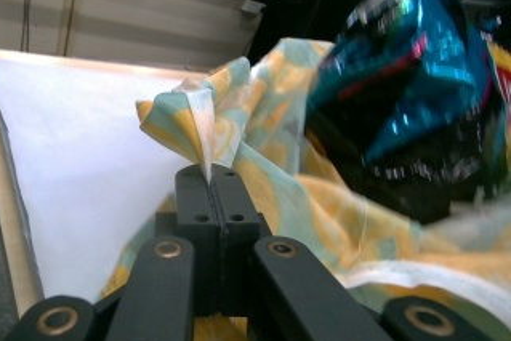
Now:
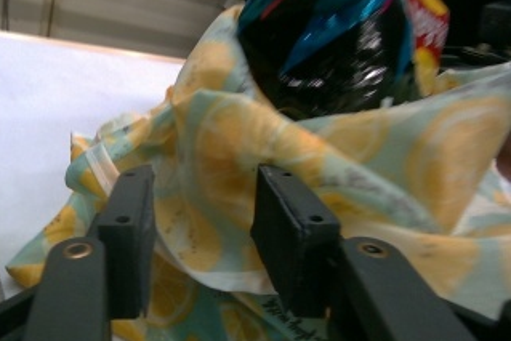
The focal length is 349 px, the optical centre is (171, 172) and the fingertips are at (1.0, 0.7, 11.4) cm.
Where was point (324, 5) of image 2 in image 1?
[415, 93]
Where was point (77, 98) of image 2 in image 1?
[115, 131]
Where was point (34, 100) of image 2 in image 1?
[73, 135]
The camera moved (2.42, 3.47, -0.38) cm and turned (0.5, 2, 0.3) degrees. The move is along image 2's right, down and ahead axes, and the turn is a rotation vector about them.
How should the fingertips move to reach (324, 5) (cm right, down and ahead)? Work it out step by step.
Same point in image 1: (415, 93)
Lens distortion: small
Corrected for the turn = (415, 93) rotated by (-0.5, -2, -0.3) degrees = (396, 97)
Disparity in y = 97 − 5 = 92 px
Pixels from centre = 97 − 172 = -75 px
Depth = (focal length × move down − pixels from centre × move ahead) ÷ disparity = (349 × 3.47 − (-75) × (-0.38)) ÷ 92 = (1211.03 − 28.5) ÷ 92 = 1182.53 ÷ 92 = 12.9 cm
Right of the camera = (x − centre x) × depth ÷ focal length = (324 − 171) × 12.9 ÷ 349 = 5.7 cm
Down from the camera = (y − centre y) × depth ÷ focal length = (5 − 172) × 12.9 ÷ 349 = -6.2 cm
From the fingertips = (right, down, depth) − fingertips = (5.7, -6.2, 12.9) − (1.0, 0.7, 11.4) = (4.7, -6.9, 1.5) cm
Is that point where the fingertips would close? no
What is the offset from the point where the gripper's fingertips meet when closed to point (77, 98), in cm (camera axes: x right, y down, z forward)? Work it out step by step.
Same point in image 1: (115, 131)
Lens distortion: small
Corrected for the turn = (115, 131) rotated by (-0.5, -2, -0.3) degrees = (102, 134)
Disparity in y = 134 − 98 = 36 px
Pixels from centre = 134 − 172 = -38 px
Depth = (focal length × move down − pixels from centre × move ahead) ÷ disparity = (349 × 3.47 − (-38) × (-0.38)) ÷ 36 = (1211.03 − 14.44) ÷ 36 = 1196.59 ÷ 36 = 33.2 cm
Right of the camera = (x − centre x) × depth ÷ focal length = (77 − 171) × 33.2 ÷ 349 = -8.9 cm
Down from the camera = (y − centre y) × depth ÷ focal length = (98 − 172) × 33.2 ÷ 349 = -7.0 cm
From the fingertips = (right, down, depth) − fingertips = (-8.9, -7.0, 33.2) − (1.0, 0.7, 11.4) = (-9.9, -7.7, 21.8) cm
Is that point where the fingertips would close? no
